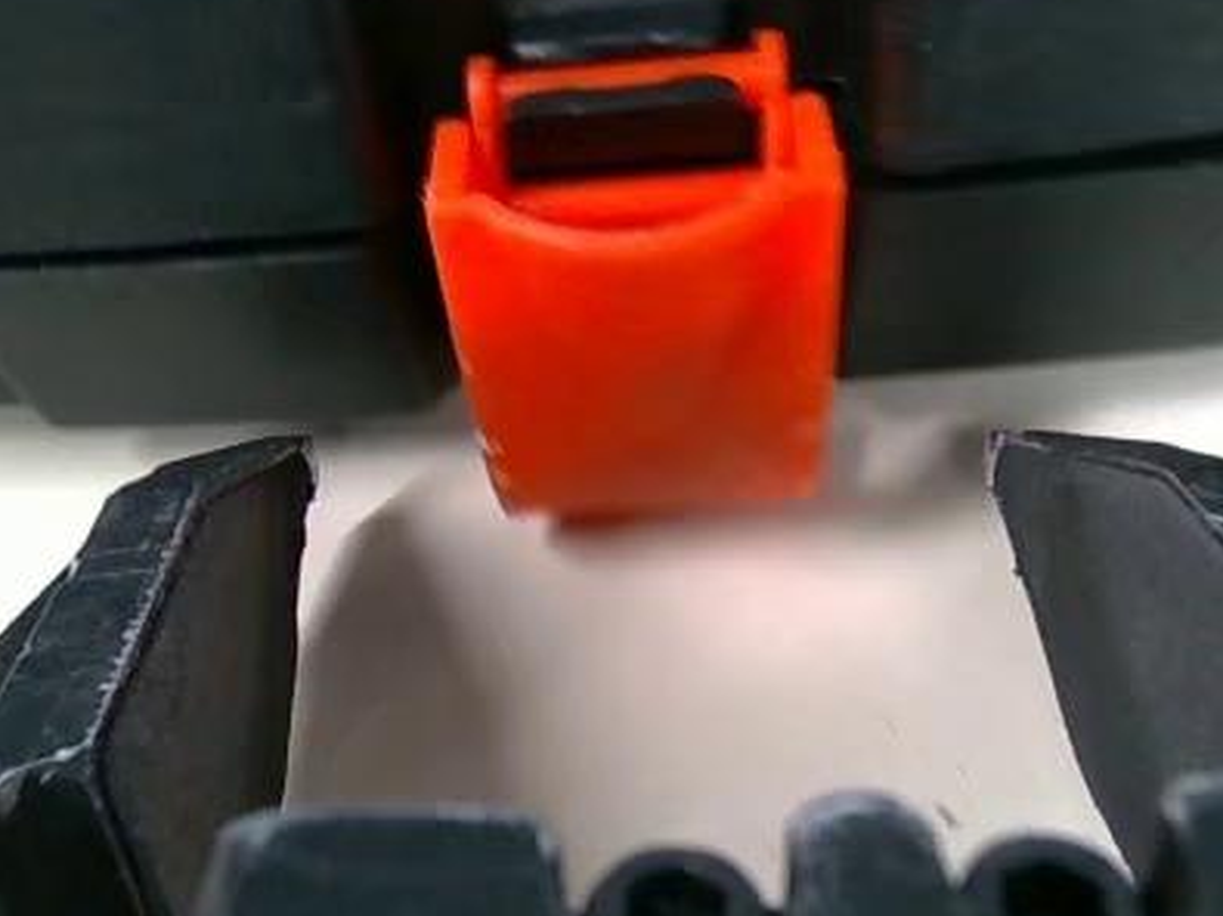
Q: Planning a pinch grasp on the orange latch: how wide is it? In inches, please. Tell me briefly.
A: A grasp on the orange latch requires a jaw opening of about 1.1 in.
